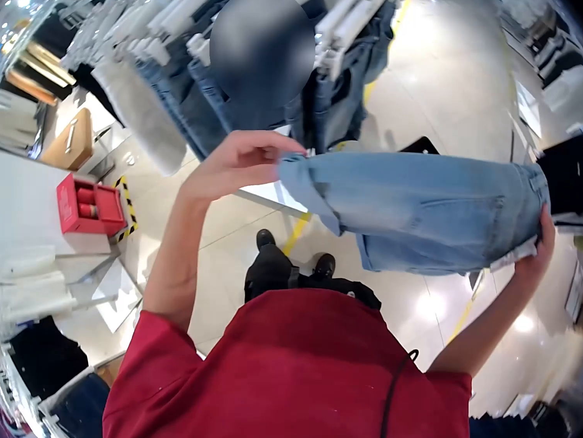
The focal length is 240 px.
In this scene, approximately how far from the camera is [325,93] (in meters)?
0.274

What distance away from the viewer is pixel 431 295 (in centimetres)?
136.7

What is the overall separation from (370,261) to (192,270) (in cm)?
41.6

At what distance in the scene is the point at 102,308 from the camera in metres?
1.532

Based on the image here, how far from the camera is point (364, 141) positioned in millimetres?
1463

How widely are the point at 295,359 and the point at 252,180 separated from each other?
8.96 inches

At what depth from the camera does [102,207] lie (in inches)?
54.09

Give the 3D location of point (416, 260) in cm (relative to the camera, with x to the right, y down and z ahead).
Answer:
(24.0, 7.6, 40.6)

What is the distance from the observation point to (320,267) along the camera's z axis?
4.549 ft

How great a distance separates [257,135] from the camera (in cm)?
24.3

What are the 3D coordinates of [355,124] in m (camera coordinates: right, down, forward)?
(0.172, -0.246, 0.575)

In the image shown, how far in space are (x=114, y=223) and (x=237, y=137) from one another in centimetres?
181.4

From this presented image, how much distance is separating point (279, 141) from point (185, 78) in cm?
26.0

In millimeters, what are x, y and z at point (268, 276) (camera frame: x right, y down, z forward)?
(-65, 167, 677)

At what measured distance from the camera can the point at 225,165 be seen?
245 millimetres

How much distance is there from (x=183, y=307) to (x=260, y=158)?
23.5cm

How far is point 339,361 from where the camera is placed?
0.270m
